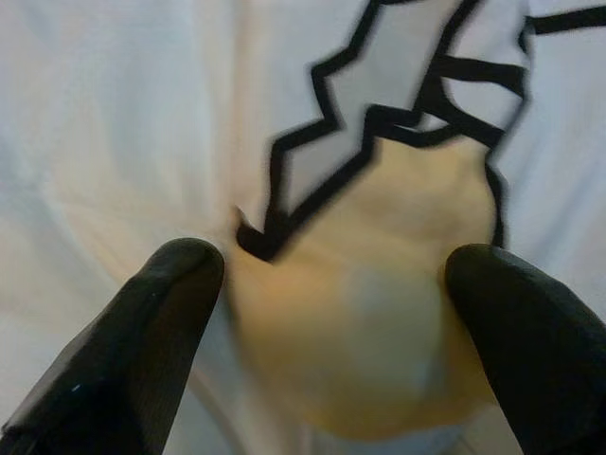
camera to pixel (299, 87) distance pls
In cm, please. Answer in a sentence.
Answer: It's roughly 10.2 cm from the lens.
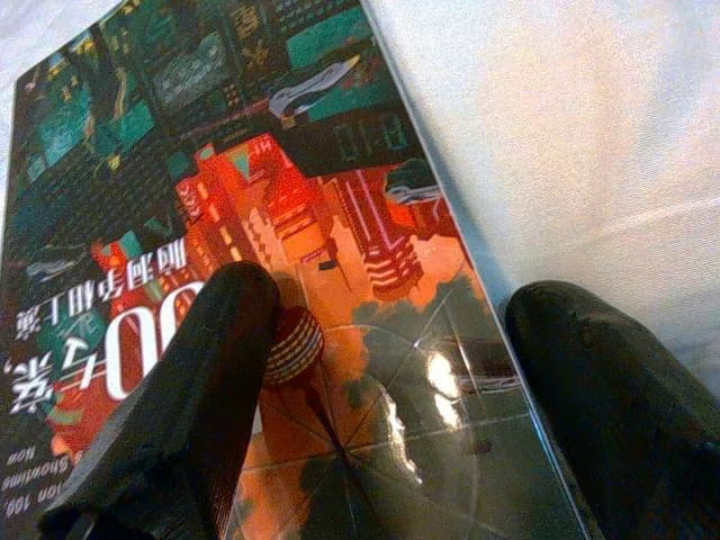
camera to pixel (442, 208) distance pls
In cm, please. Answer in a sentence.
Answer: It's roughly 9.8 cm from the lens.
